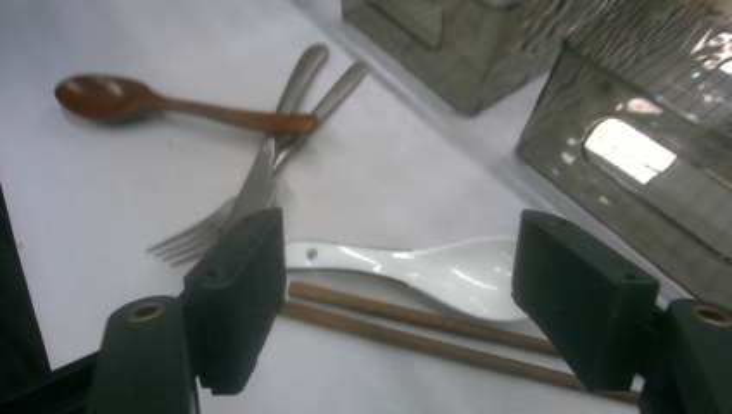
| estimated depth of pixel (489, 100) | 24.7cm |
| pixel (541, 392) depth | 16.5cm |
| pixel (183, 59) camera depth | 28.5cm |
| front-most of pixel (66, 99), pixel (580, 192) | pixel (580, 192) |
| estimated 3D distance, pixel (489, 100) to pixel (277, 337) | 19.4cm |
| camera-to-pixel (277, 337) distance | 17.9cm |
| pixel (37, 135) depth from viewpoint | 24.7cm |
